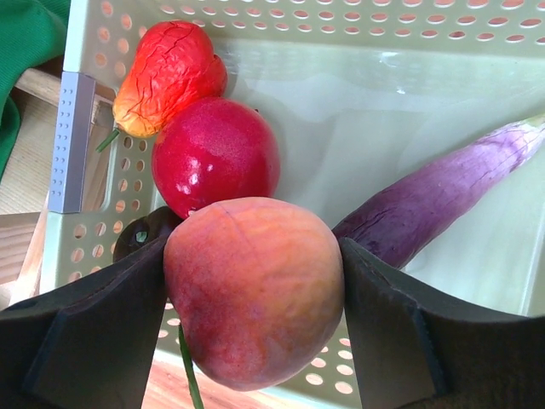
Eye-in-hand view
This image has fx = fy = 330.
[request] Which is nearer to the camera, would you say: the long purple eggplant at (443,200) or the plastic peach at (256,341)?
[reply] The plastic peach.
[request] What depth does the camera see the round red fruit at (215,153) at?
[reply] 17.5 centimetres.
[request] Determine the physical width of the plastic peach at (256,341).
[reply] 6.2 centimetres.
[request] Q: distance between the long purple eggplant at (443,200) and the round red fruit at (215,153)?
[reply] 12.6 centimetres.
